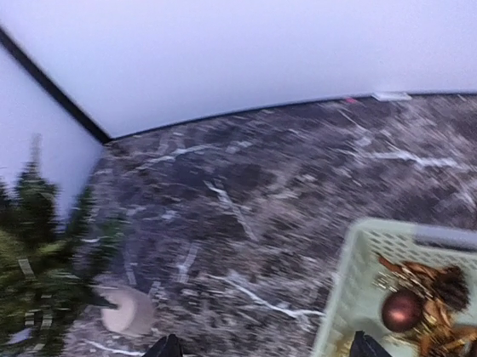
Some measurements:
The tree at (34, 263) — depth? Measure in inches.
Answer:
8.8
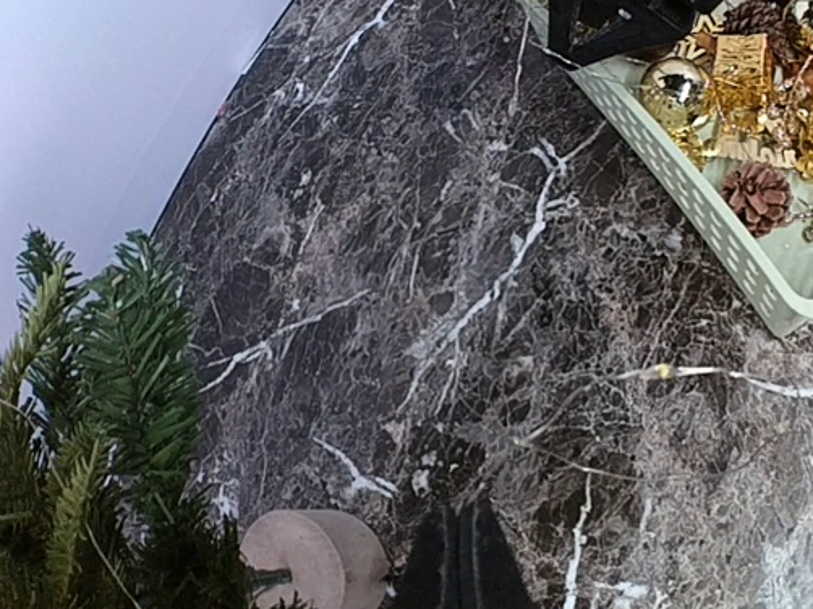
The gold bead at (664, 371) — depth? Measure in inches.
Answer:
10.8
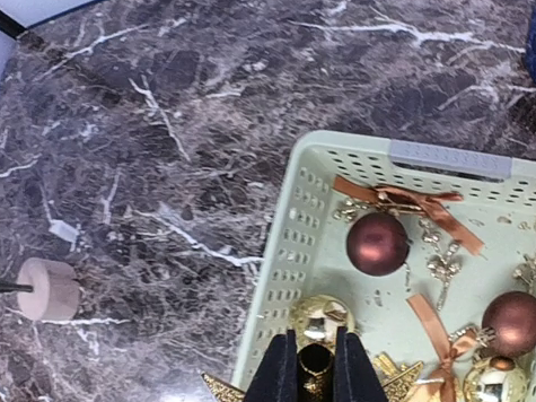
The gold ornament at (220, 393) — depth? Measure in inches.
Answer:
3.6
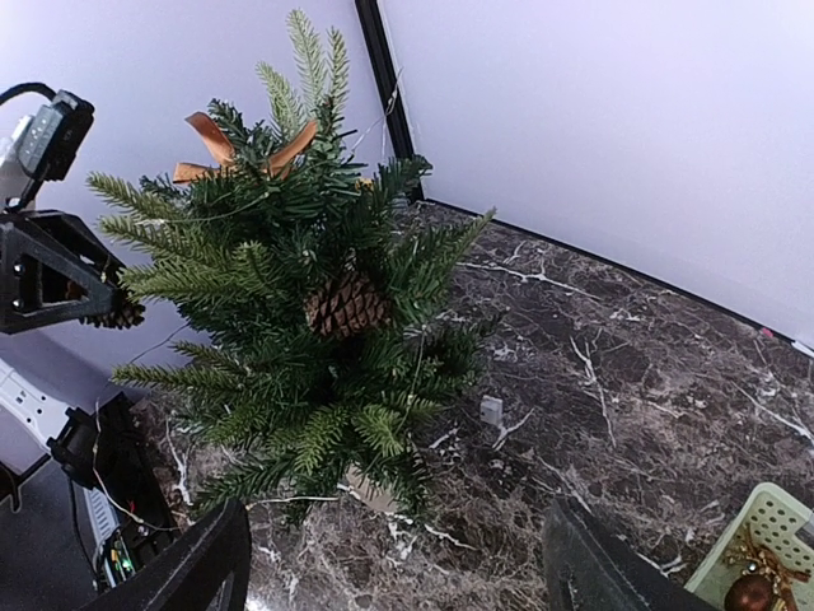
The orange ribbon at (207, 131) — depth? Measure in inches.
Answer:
8.4
